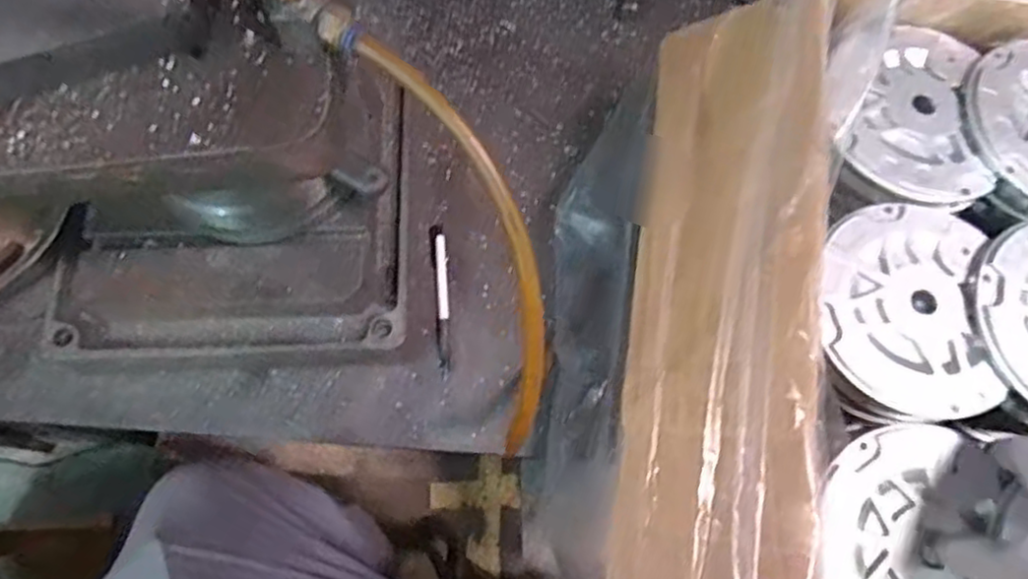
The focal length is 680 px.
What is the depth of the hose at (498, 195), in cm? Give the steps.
Opposite edges: (370, 35), (522, 447)
Actual size ≈ 22.0 cm
Size in the image = sqrt((522 - 370)^2 + (447 - 35)^2) = 439 px
Depth = focal length * actual size / size in the image = 680 * 22.0 / 439 = 34.1 cm
